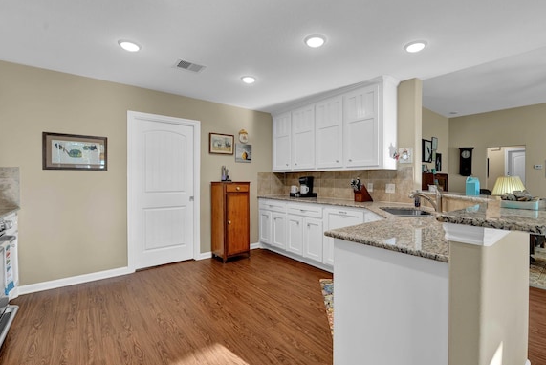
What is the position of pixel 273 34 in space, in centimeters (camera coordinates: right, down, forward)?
(0, -120, 226)

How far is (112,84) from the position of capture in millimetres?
3415

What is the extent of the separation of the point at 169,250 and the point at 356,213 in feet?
8.49

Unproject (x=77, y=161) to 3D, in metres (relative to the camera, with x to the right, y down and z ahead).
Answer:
(-2.24, -0.24, 3.21)

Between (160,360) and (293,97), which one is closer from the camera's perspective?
(160,360)

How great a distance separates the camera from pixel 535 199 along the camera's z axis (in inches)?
46.1

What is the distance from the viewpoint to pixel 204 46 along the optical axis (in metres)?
2.49

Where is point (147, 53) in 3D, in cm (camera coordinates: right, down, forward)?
(-118, -122, 263)

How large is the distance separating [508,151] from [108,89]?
28.2 ft

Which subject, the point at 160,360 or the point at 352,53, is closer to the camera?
the point at 160,360

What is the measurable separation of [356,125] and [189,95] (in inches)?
91.8

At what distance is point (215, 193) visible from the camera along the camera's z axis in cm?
415

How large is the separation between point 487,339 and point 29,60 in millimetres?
4145

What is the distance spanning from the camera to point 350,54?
2583 millimetres

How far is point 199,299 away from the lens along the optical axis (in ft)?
8.99

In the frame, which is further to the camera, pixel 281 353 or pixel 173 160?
pixel 173 160

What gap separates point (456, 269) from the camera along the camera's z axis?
1010 millimetres

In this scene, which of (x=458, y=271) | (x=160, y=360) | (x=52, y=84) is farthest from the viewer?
(x=52, y=84)

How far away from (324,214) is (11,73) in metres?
3.72

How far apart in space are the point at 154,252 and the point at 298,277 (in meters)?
1.98

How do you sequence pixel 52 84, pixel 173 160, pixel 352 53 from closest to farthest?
1. pixel 352 53
2. pixel 52 84
3. pixel 173 160

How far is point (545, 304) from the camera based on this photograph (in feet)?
8.39

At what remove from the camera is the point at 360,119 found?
3.43 meters
